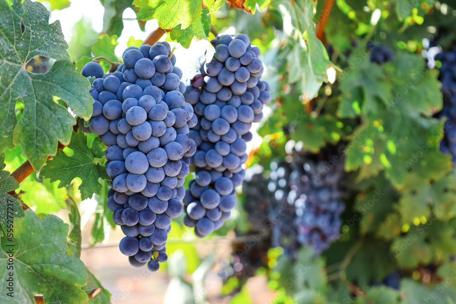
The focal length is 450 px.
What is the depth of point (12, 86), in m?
0.377
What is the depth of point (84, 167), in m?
0.432
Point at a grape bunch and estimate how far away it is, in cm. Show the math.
Location: (144, 146)
Edge pixels: (140, 47), (151, 270)
Size in pixels = √((151 − 140)² + (270 − 47)²) = 223 px
Actual size ≈ 19.5 cm
Distance from the camera = focal length × actual size ÷ size in pixels = 450 × 19.5 ÷ 223 = 39.3 cm
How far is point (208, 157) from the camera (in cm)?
46.3
